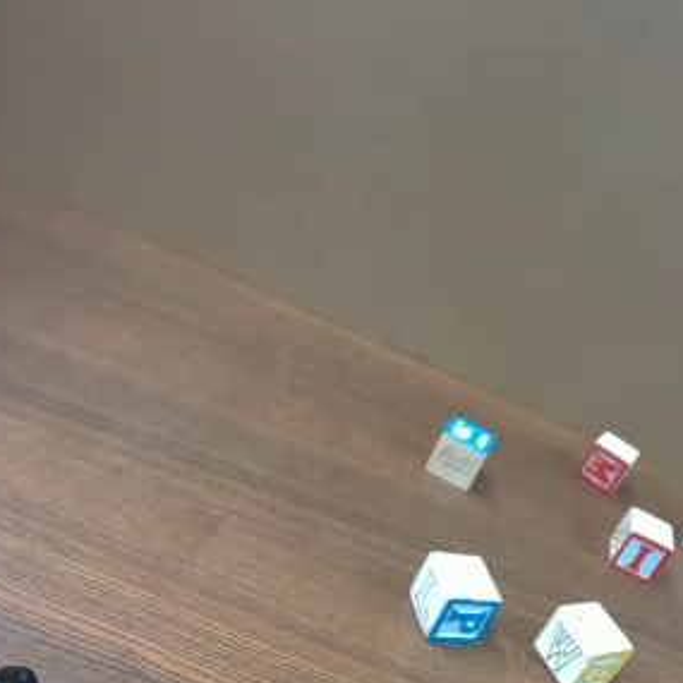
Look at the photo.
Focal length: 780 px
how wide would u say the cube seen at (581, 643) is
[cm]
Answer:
3.7
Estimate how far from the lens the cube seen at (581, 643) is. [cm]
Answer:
36.7
